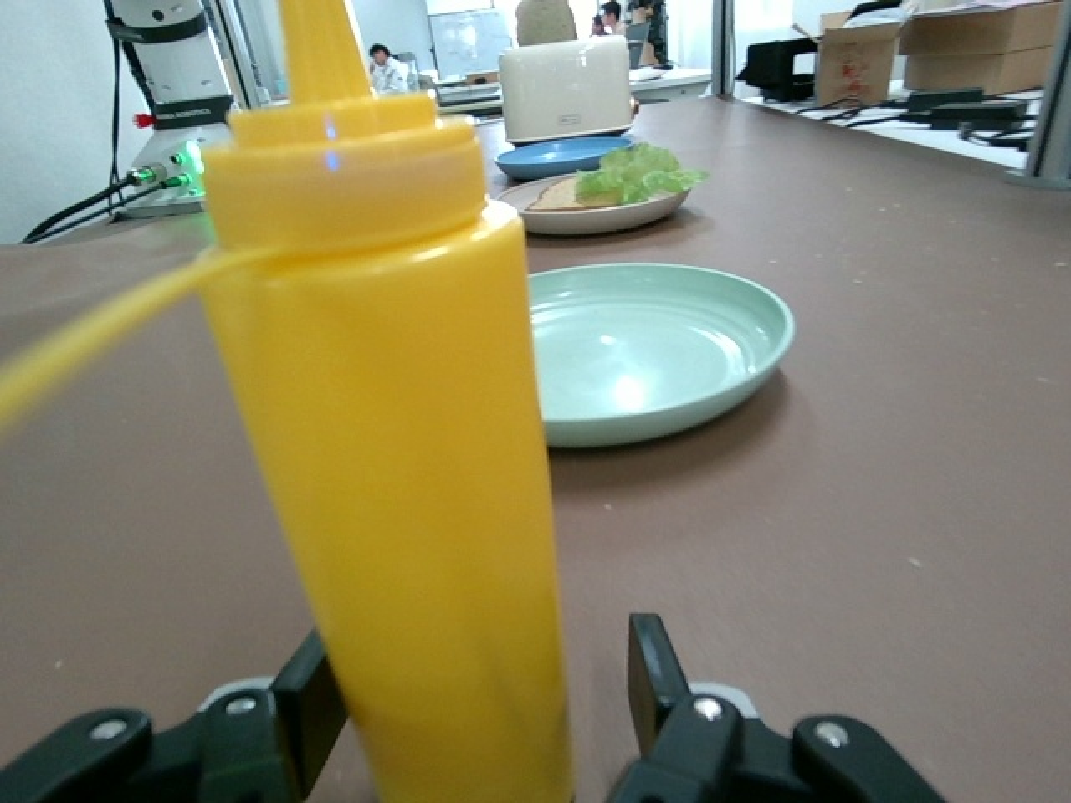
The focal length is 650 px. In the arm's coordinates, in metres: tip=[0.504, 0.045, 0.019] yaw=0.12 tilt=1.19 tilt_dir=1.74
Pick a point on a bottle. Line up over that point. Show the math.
Bottle: pixel (374, 333)
Spot straight below the gripper: (512, 705)
Error right in the image ≈ 0.003 m
Error up in the image ≈ -0.040 m (as if seen from straight overhead; perspective puts the point's pixel above the landing spot)
Image right, in the arm's axes = (cos(yaw), sin(yaw)) = (cos(0.12), sin(0.12)) = (0.993, 0.120)
Image up, in the arm's axes = (-sin(yaw), cos(yaw)) = (-0.120, 0.993)
Move = error right × image right + error up × image up = 0.003 × (0.993, 0.120) + (-0.040) × (-0.120, 0.993) = (0.008, -0.039) m
Goal = tip + move = (0.504, 0.045) + (0.008, -0.039) = (0.512, 0.006) m
Length of the move = √(0.008² + (-0.039)²) = 0.040 m
Lined up before moving (within 0.02 m)? 0.040 ≥ 0.02, so no
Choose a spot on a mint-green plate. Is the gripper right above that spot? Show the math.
Mint-green plate: pixel (648, 350)
Spot straight below the gripper: (512, 705)
Error right in the image ≈ 0.070 m
Error up in the image ≈ 0.206 m
Image right, in the arm's axes = (cos(yaw), sin(yaw)) = (cos(0.12), sin(0.12)) = (0.993, 0.120)
Image up, in the arm's axes = (-sin(yaw), cos(yaw)) = (-0.120, 0.993)
Move = error right × image right + error up × image up = 0.070 × (0.993, 0.120) + 0.206 × (-0.120, 0.993) = (0.045, 0.213) m
Goal = tip + move = (0.504, 0.045) + (0.045, 0.213) = (0.549, 0.258) m
Length of the move = √(0.045² + 0.213²) = 0.218 m
Lined up (within 0.02 m)? 0.218 ≥ 0.02, so no
